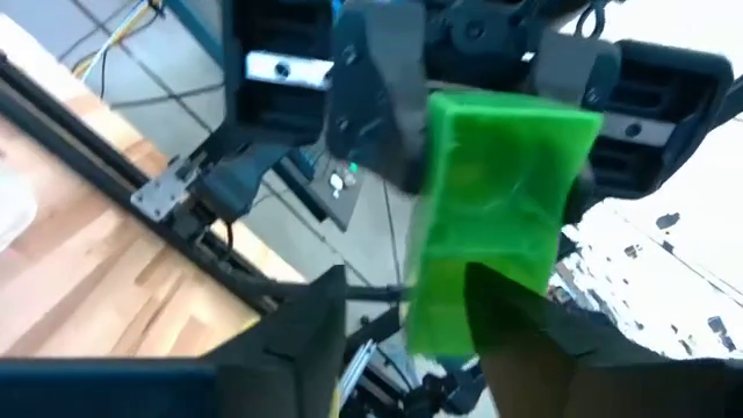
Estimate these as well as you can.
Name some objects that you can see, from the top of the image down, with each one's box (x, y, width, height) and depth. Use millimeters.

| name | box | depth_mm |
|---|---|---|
| black metal rail | [0, 56, 277, 259] | 507 |
| white plastic container | [0, 161, 37, 91] | 431 |

